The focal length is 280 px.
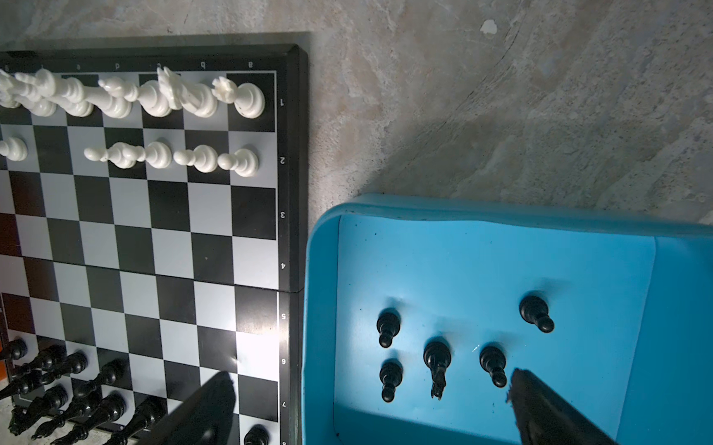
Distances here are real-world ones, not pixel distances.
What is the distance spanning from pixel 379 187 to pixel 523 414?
129mm

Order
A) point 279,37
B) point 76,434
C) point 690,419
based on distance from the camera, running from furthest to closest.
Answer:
point 76,434 > point 279,37 > point 690,419

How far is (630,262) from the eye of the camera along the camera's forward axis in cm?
15.0

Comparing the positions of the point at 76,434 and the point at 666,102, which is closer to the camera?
the point at 666,102

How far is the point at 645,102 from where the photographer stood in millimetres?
141

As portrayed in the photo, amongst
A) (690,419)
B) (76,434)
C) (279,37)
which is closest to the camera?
(690,419)

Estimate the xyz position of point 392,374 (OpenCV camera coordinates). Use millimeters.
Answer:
(25, 96, 186)

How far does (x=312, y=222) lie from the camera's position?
0.637 ft

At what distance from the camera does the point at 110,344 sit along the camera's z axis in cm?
23.0

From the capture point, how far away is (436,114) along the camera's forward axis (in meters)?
0.166

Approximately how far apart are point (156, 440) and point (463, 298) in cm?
15.8

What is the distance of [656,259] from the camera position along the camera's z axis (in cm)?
14.7

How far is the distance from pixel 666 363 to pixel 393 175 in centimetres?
17.3

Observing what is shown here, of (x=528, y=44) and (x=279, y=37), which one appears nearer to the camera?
(x=528, y=44)

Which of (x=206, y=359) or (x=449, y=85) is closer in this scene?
(x=449, y=85)

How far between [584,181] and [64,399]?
16.56 inches

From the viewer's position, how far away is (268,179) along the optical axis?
17.9cm

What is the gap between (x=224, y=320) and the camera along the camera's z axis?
20.2 centimetres

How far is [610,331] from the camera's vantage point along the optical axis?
157 millimetres

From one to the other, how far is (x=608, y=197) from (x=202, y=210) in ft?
0.815

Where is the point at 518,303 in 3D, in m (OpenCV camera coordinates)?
(0.101, 0.047, 0.167)

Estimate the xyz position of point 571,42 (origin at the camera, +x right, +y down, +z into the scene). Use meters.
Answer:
(0.115, -0.090, 0.146)
